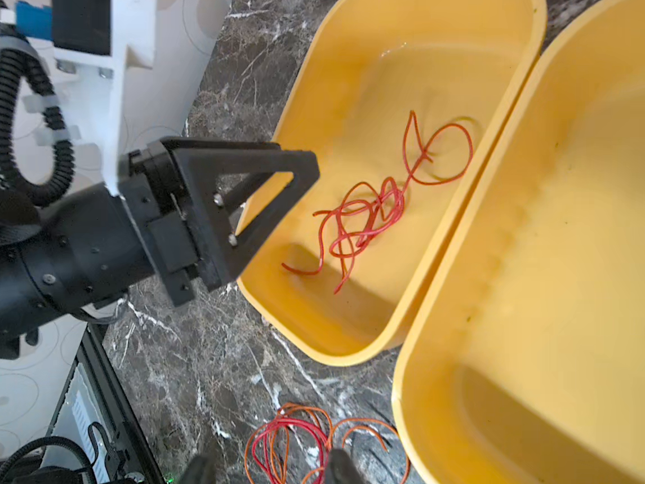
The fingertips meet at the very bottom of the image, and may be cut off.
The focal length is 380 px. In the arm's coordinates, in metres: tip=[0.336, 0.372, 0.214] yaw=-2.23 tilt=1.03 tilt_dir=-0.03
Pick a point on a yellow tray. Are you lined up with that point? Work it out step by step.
Yellow tray: pixel (425, 43)
Going straight down, the gripper lands at: (488, 416)
Gap right in the picture ≈ -0.001 m
Gap up in the picture ≈ 0.253 m
Picture right, in the arm's axes = (cos(yaw), sin(yaw)) = (cos(-2.23), sin(-2.23)) = (-0.612, -0.790)
Picture up, in the arm's axes = (-sin(yaw), cos(yaw)) = (0.790, -0.612)
Move = gap right * picture right + gap up * picture up = -0.001 * (-0.612, -0.790) + 0.253 * (0.790, -0.612) = (0.200, -0.154) m
Target = tip + move = (0.336, 0.372) + (0.200, -0.154) = (0.536, 0.218) m
Length of the move = sqrt(0.200^2 + (-0.154)^2) = 0.252 m
Lined up (within 0.02 m)? 0.252 >= 0.02, so no
